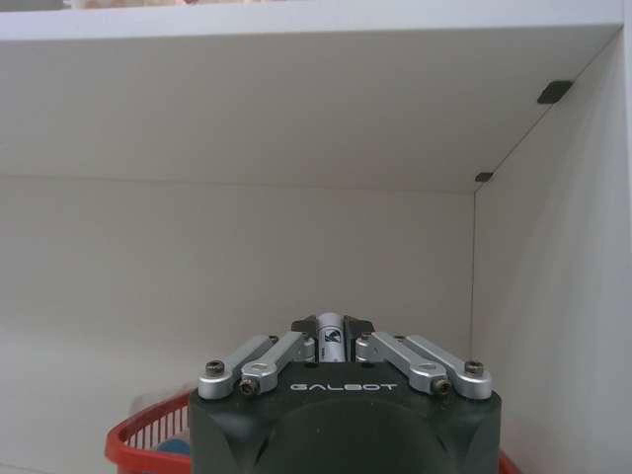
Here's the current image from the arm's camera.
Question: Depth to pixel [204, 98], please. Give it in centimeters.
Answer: 24.2

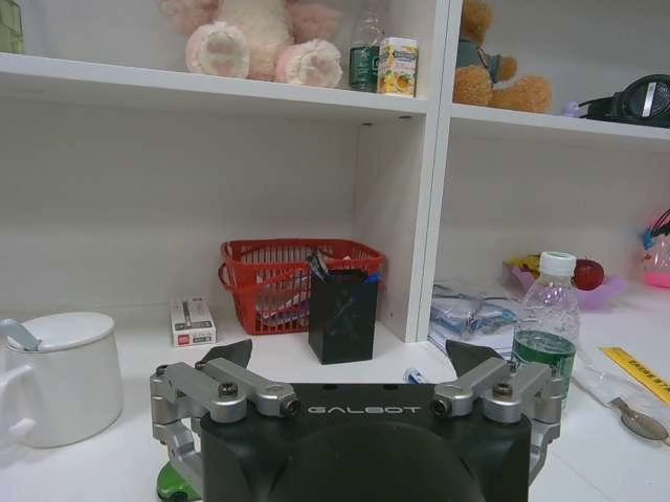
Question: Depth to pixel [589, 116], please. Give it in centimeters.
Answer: 84.2

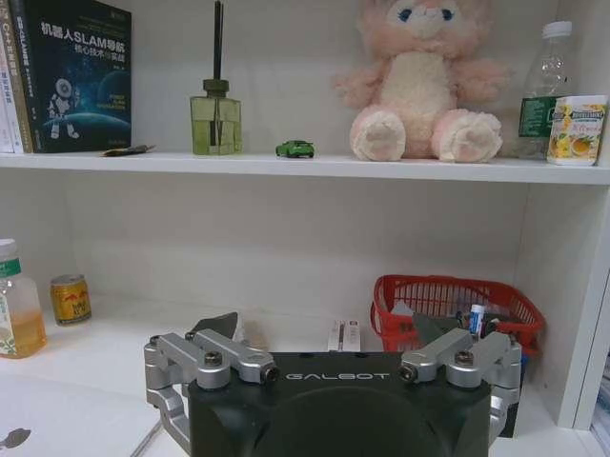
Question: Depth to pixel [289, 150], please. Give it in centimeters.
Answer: 52.7

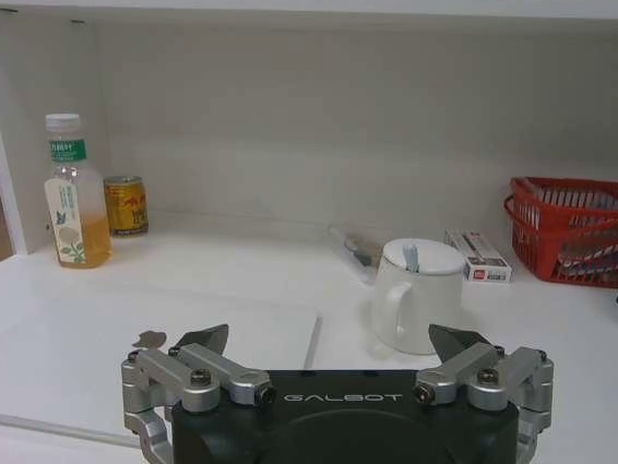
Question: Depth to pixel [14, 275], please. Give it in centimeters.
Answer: 56.9

